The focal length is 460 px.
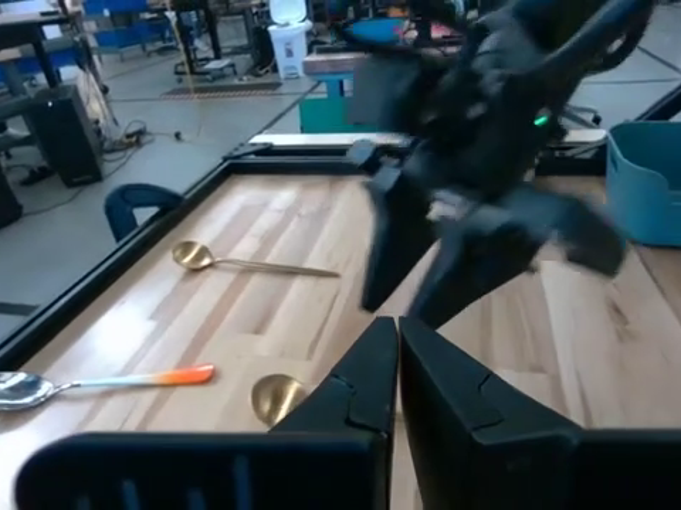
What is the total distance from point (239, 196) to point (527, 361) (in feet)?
1.416

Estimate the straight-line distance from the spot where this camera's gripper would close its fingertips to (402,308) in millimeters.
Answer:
283

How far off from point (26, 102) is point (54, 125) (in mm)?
207

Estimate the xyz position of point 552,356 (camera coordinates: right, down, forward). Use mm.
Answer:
(151, 72, 320)

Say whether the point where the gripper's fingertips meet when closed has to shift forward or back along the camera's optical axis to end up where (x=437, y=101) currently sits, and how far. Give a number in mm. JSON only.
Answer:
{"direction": "forward", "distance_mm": 100}

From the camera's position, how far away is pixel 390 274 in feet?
0.934

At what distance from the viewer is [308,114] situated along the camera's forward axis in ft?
5.541

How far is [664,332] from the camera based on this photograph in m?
0.326

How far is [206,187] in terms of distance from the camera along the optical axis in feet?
2.072

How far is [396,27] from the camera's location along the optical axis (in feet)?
5.507

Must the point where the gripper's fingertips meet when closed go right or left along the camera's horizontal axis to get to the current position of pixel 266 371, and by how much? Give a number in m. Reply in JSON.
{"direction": "left", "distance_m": 0.069}

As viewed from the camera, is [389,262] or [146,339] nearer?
[389,262]

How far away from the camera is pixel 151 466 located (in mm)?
35

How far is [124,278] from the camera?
0.475 meters

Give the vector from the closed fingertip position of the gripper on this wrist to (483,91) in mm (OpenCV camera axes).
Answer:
(54, -98, 107)

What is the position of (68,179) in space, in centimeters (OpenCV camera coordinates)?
(-194.8, -54.4, 334.7)

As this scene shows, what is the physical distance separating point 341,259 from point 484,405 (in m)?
0.398

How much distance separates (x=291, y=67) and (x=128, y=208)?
528.4 centimetres

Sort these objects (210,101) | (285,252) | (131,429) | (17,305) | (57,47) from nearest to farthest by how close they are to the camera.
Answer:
(131,429) → (285,252) → (17,305) → (57,47) → (210,101)

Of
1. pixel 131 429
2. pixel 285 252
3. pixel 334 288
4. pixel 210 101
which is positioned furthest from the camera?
pixel 210 101

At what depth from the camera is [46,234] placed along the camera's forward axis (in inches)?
104.60

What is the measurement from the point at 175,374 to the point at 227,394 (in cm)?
4.9

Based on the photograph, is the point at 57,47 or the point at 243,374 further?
the point at 57,47

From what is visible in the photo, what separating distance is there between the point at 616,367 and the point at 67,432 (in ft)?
1.226

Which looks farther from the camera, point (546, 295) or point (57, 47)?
point (57, 47)

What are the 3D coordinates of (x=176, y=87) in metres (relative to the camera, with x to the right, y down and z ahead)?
(-1.925, -1.978, 5.467)

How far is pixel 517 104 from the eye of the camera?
0.212 metres
